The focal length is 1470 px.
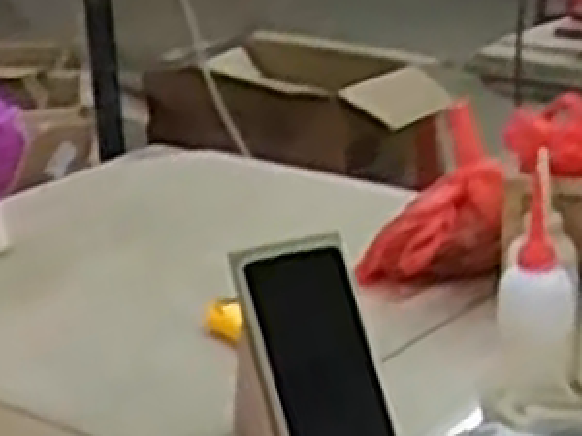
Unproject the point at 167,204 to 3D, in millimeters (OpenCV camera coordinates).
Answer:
(-128, -14, 1547)

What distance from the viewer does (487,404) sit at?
1102 millimetres

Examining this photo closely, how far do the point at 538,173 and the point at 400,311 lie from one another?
0.237 meters

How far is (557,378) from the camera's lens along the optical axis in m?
1.127

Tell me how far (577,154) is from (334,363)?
1.011 ft

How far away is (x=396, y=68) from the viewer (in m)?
2.937

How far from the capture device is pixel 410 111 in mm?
2847

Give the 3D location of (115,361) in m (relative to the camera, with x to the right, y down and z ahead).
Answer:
(-0.157, 0.128, 1.313)

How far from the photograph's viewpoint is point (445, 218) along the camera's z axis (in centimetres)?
138.6

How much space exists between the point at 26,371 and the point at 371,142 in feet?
5.049

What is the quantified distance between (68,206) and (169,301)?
244 mm

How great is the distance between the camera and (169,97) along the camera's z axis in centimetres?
272.9

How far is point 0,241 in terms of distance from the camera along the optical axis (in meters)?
1.531

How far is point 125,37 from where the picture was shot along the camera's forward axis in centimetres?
215.8

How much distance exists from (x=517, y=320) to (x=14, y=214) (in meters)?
0.665

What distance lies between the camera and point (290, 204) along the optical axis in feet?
4.965

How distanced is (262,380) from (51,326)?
44.2cm

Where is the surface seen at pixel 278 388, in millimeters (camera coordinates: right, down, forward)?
(-9, 119, 1023)
